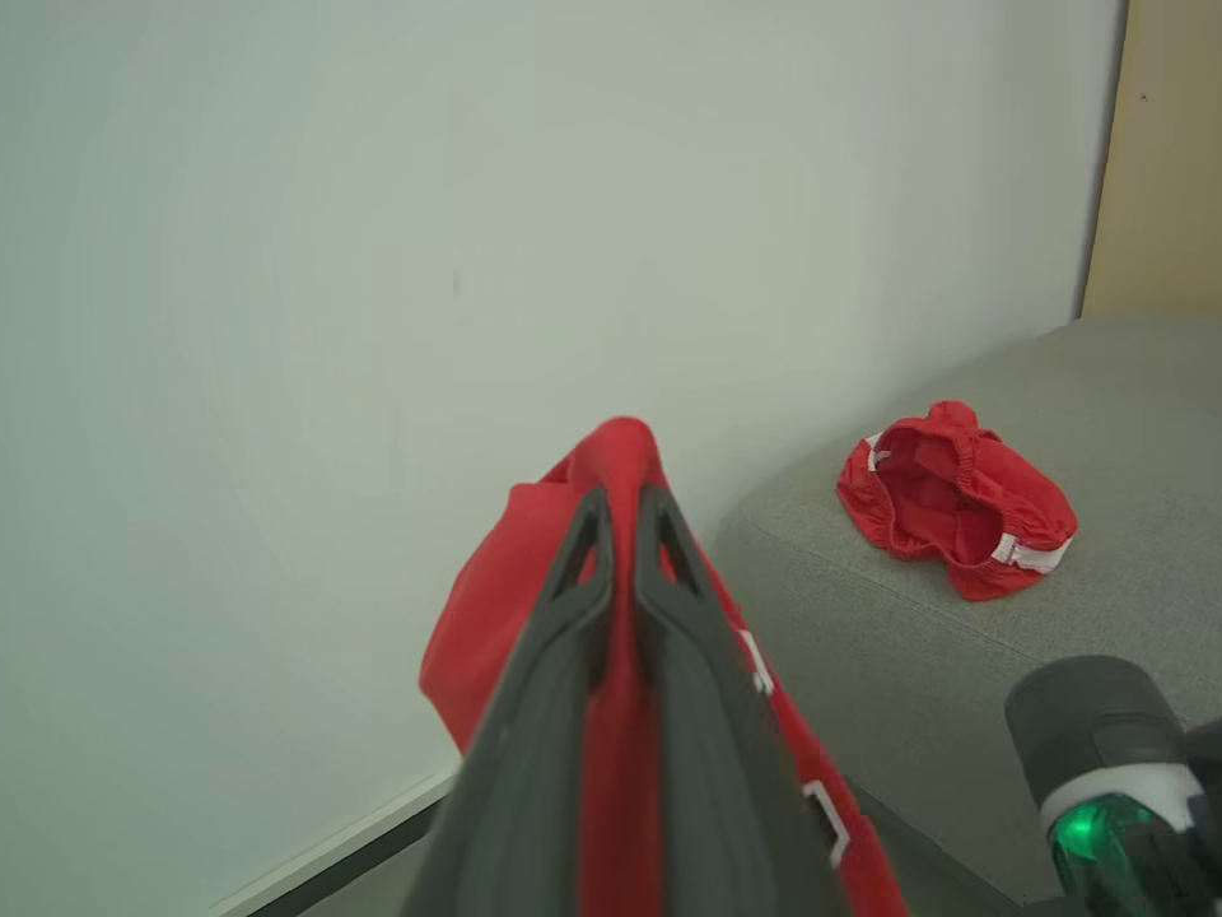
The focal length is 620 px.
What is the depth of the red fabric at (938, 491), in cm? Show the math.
True size: about 17.1 cm
Endpoints: (879, 438), (1037, 580)
Size in pixels = sqrt((1037 - 879)^2 + (580 - 438)^2) = 212 px
Distance from the camera = focal length * true size / size in pixels = 620 * 17.1 / 212 = 50.0 cm
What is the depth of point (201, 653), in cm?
51.2
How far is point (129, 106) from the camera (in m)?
0.390
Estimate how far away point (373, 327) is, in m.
0.528
